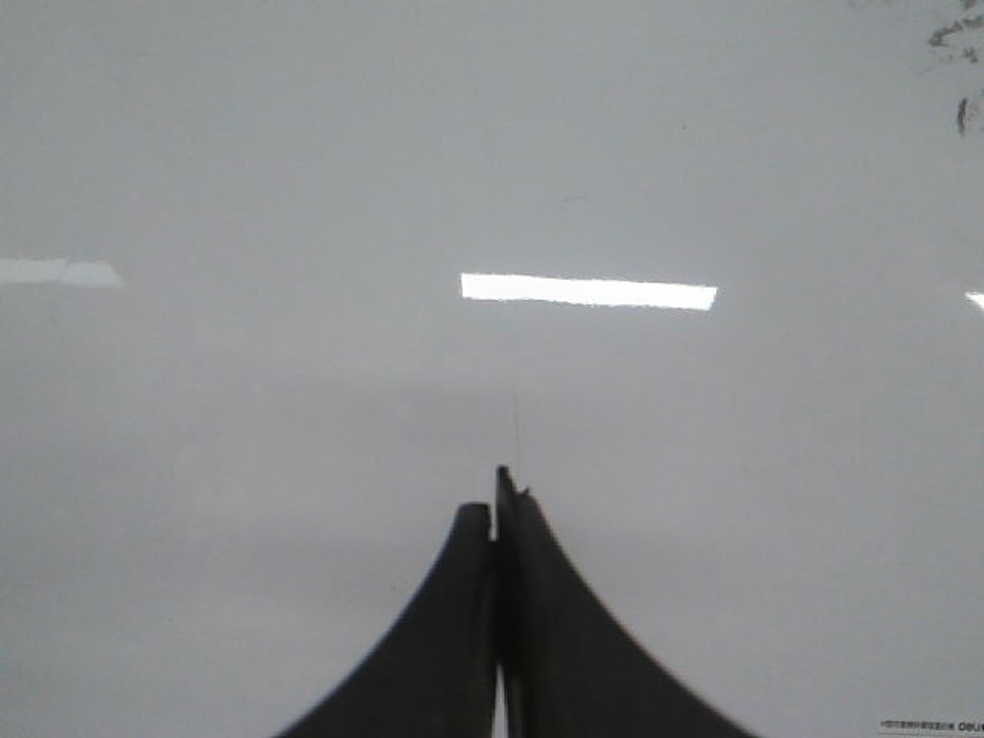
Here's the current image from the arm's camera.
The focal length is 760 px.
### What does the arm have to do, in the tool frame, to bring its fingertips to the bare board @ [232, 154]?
11.1 centimetres left / 3.6 centimetres up / 22.8 centimetres forward

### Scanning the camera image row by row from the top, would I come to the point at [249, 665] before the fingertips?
no

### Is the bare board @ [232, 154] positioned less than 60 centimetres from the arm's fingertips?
yes

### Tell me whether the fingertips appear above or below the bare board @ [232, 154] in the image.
below

